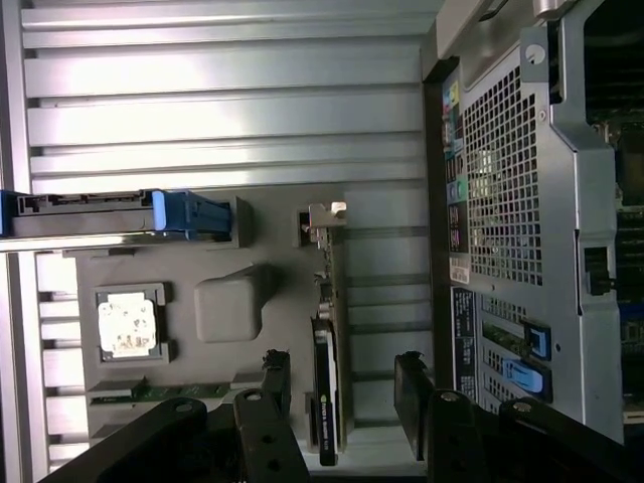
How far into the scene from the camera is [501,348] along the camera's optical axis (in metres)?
0.28

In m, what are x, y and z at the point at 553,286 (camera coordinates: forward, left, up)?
(0.179, -0.106, -0.018)

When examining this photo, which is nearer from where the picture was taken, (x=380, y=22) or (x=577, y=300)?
(x=577, y=300)

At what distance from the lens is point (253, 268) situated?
29.0 cm

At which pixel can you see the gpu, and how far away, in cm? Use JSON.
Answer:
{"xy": [327, 333], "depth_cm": 25.1}

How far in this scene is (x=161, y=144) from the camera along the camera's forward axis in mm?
325

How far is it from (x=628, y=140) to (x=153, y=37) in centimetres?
39.0

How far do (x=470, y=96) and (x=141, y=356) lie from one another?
304mm

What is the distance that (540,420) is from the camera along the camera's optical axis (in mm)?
93

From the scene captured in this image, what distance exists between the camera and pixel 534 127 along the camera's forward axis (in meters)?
0.19

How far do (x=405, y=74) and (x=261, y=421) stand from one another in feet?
1.01

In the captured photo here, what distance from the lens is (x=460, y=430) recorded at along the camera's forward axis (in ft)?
0.28

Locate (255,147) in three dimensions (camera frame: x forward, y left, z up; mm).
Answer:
(326, 54, 81)

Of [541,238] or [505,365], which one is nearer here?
[541,238]

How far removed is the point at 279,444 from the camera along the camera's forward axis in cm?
8.1

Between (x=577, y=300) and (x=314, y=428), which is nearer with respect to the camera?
(x=577, y=300)

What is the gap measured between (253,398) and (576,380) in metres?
0.14

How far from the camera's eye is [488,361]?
29.8 cm
